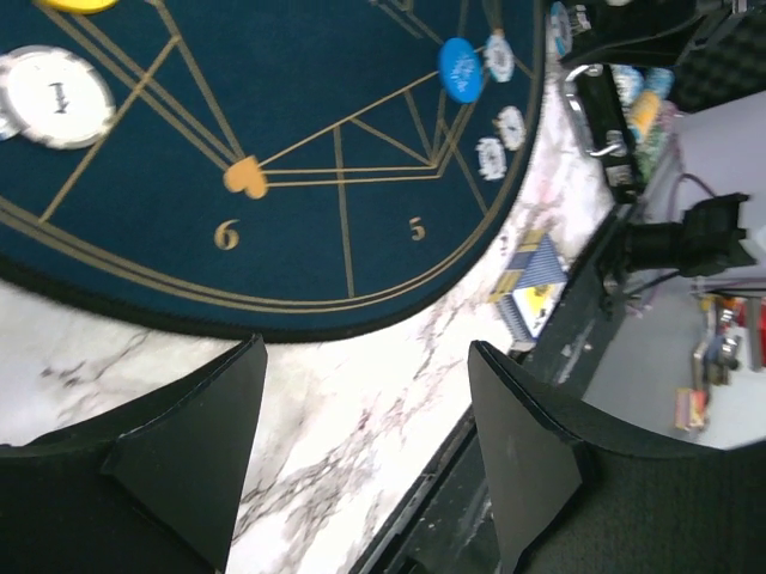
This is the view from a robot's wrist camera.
The axial distance from the jaws to the poker chip at (56, 101) is 101 mm.
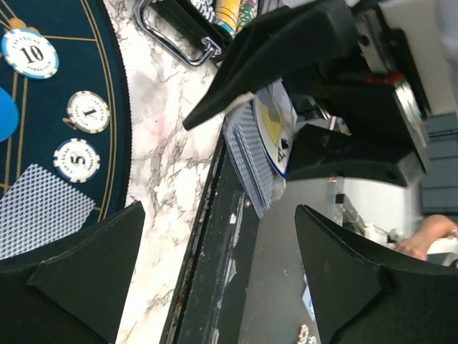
The axial distance from the jaws to the blue disc at (8, 109) is 93 mm.
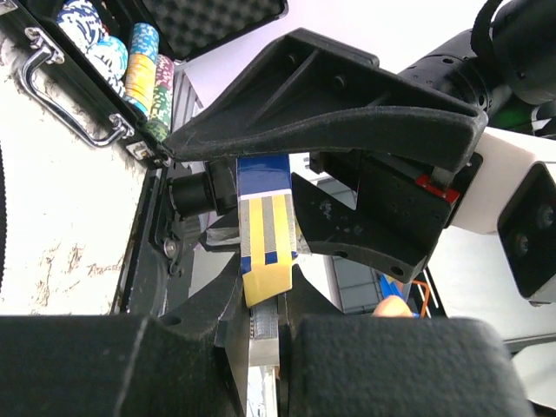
The axial distance from the jaws to the metal handle at (49, 54) is 212 mm.
